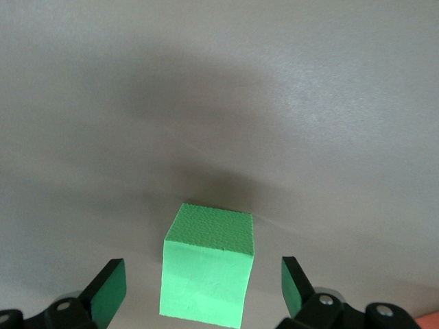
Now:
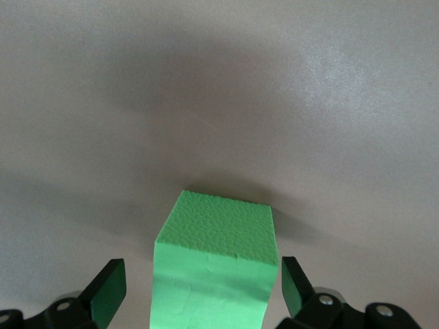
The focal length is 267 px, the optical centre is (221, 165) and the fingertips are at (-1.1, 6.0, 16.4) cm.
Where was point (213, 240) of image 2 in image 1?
[206, 238]
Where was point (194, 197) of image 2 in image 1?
[192, 208]
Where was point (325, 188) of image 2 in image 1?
[302, 192]
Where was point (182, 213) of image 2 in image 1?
[183, 220]
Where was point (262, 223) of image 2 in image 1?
[244, 227]
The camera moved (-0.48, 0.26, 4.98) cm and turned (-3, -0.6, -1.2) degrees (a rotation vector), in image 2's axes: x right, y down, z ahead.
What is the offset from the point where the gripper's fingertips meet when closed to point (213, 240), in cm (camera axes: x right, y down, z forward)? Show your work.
In image 1: (206, 238)
Lens distortion: small
Corrected for the turn = (206, 238) rotated by (3, 0.6, 1.2) degrees = (208, 223)
Shift in y = 223 − 240 = -17 px
Pixels from centre = 223 − 165 = 58 px
Depth = (focal length × move down − pixels from centre × move ahead) / shift = (267 × 0.26 − 58 × 4.98) / (-17) = (69.42 − 288.84) / (-17) = -219.42 / (-17) = 12.9 cm
Right of the camera = (x − centre x) × depth / focal length = (213 − 221) × 12.9 / 267 = -0.4 cm
Down from the camera = (y − centre y) × depth / focal length = (240 − 165) × 12.9 / 267 = 3.6 cm
From the fingertips = (right, down, depth) − fingertips = (-0.4, 3.6, 12.9) − (-1.1, 6.0, 16.4) = (0.7, -2.4, -3.5) cm
Between the fingers? no
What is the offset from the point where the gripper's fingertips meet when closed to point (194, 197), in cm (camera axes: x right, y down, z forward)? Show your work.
In image 1: (192, 208)
Lens distortion: small
Corrected for the turn = (192, 208) rotated by (3, 0.6, 1.2) degrees = (194, 193)
Shift in y = 193 − 197 = -4 px, too small to triangulate
Depth ≈ 16.8 cm
Right of the camera = (x − centre x) × depth / focal length = (194 − 221) × 16.8 / 267 = -1.7 cm
Down from the camera = (y − centre y) × depth / focal length = (197 − 165) × 16.8 / 267 = 2.0 cm
From the fingertips = (right, down, depth) − fingertips = (-1.7, 2.0, 16.8) − (-1.1, 6.0, 16.4) = (-0.6, -4.0, 0.4) cm
Between the fingers? no
